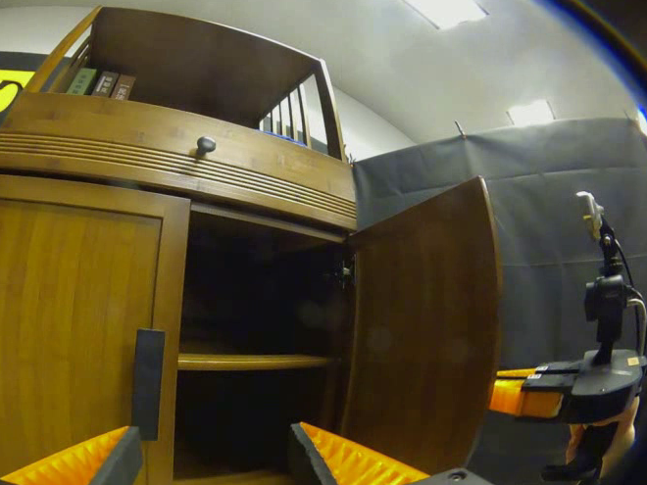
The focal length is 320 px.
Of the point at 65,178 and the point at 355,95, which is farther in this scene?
the point at 355,95

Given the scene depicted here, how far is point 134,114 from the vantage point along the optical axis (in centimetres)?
33.6

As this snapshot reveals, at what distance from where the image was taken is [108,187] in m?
0.287

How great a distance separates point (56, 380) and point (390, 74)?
292.9 centimetres

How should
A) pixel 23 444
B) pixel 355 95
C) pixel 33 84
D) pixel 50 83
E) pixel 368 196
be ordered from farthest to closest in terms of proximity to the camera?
1. pixel 355 95
2. pixel 368 196
3. pixel 50 83
4. pixel 33 84
5. pixel 23 444

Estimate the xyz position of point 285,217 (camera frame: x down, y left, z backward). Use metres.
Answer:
(-0.041, 0.053, -0.446)

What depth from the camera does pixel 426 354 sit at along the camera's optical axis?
1.143 ft

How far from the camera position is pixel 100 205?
0.912ft

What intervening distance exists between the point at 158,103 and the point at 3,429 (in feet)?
3.320

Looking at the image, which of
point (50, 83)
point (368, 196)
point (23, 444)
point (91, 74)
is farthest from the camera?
point (368, 196)

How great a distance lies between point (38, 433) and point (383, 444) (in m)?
0.433

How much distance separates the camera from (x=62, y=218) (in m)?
0.248

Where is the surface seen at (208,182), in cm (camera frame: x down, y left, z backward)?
(-8.9, 14.0, -37.2)

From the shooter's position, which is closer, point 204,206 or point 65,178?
point 65,178

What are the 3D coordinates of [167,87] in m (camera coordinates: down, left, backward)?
(-0.544, 0.403, -0.745)

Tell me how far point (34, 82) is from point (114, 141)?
0.728ft

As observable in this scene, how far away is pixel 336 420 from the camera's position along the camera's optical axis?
1.381 ft

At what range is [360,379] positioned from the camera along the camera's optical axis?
417 millimetres

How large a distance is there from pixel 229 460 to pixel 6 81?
1363 mm

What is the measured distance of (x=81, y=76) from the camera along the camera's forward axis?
1.586 feet

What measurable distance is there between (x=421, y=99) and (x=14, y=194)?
309.5 cm

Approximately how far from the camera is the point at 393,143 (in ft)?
9.411

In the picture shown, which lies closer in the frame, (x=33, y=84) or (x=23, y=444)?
(x=23, y=444)
